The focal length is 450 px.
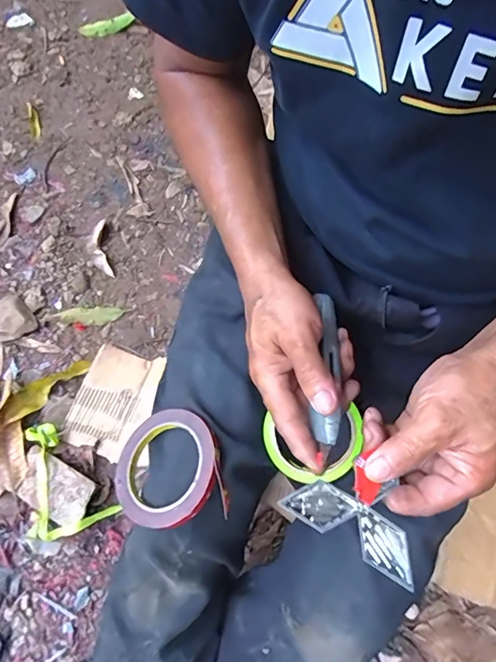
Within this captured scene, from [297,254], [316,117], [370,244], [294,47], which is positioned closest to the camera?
[294,47]

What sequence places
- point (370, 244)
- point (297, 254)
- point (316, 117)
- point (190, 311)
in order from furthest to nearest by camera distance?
point (190, 311) → point (297, 254) → point (370, 244) → point (316, 117)

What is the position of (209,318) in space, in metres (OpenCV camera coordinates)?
(-0.038, -0.012, 0.451)

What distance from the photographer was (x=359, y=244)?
373mm

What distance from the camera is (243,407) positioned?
44.1cm

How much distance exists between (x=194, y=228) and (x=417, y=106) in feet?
2.18

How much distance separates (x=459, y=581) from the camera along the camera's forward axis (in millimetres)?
519

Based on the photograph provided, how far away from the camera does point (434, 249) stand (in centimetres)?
33.5

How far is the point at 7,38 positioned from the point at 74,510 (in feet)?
3.44

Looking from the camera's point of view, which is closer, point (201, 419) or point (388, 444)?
point (388, 444)

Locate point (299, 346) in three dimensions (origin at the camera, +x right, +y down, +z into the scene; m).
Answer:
(0.036, 0.011, 0.322)

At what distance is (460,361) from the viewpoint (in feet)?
1.02

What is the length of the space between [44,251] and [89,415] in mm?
330

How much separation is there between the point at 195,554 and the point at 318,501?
18.8 centimetres

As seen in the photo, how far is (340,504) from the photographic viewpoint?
0.30 meters

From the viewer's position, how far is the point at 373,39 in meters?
0.23

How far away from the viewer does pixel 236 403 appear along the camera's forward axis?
1.446 feet

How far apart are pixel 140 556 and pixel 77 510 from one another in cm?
27.3

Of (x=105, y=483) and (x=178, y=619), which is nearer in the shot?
(x=178, y=619)

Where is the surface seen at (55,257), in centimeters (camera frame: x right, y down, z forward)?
(-35.6, -13.6, 84.0)

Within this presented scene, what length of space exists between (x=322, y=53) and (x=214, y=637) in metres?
0.52

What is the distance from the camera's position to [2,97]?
97.5 centimetres

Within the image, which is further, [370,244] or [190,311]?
[190,311]
